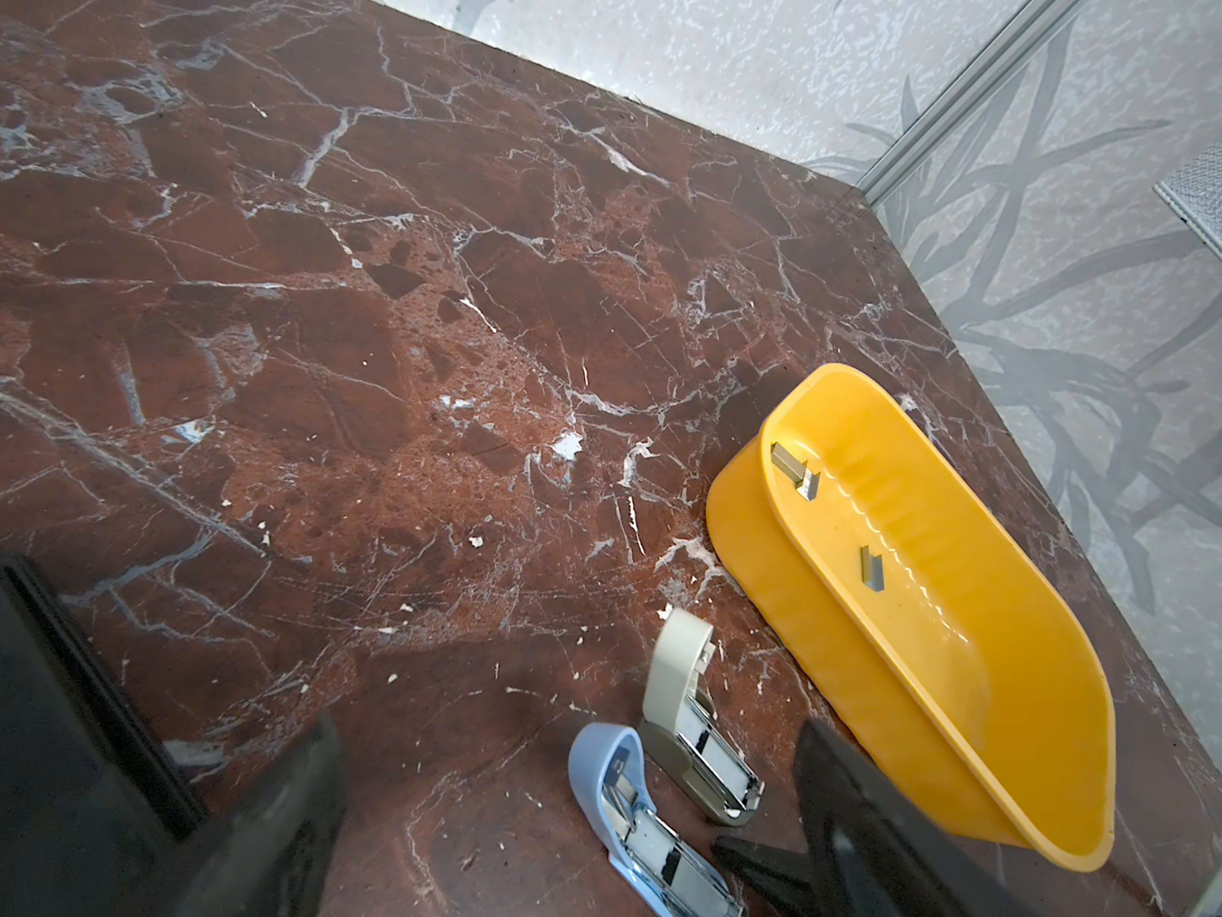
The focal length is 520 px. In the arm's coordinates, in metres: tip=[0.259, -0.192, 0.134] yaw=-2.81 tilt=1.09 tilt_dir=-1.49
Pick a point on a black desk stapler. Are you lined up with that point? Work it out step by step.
Black desk stapler: at (98, 833)
Spot straight below the gripper: (414, 781)
Error right in the image ≈ -0.079 m
Error up in the image ≈ -0.012 m
Image right, in the arm's axes = (cos(yaw), sin(yaw)) = (cos(-2.81), sin(-2.81)) = (-0.946, -0.326)
Image up, in the arm's axes = (-sin(yaw), cos(yaw)) = (0.326, -0.946)
Move = error right · image right + error up · image up = -0.079 · (-0.946, -0.326) + (-0.012) · (0.326, -0.946) = (0.071, 0.037) m
New position = tip + move = (0.259, -0.192) + (0.071, 0.037) = (0.330, -0.155) m
Distance to move = √(0.071² + 0.037²) = 0.080 m
Lined up (within 0.02 m)? 0.080 ≥ 0.02, so no
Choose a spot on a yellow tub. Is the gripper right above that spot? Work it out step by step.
Yellow tub: at (918, 616)
Spot straight below the gripper: (414, 781)
Error right in the image ≈ 0.323 m
Error up in the image ≈ 0.092 m
Image right, in the arm's axes = (cos(yaw), sin(yaw)) = (cos(-2.81), sin(-2.81)) = (-0.946, -0.326)
Image up, in the arm's axes = (-sin(yaw), cos(yaw)) = (0.326, -0.946)
Move = error right · image right + error up · image up = 0.323 · (-0.946, -0.326) + 0.092 · (0.326, -0.946) = (-0.276, -0.192) m
New position = tip + move = (0.259, -0.192) + (-0.276, -0.192) = (-0.017, -0.384) m
Distance to move = √((-0.276)² + (-0.192)²) = 0.336 m
Lined up (within 0.02 m)? 0.336 ≥ 0.02, so no
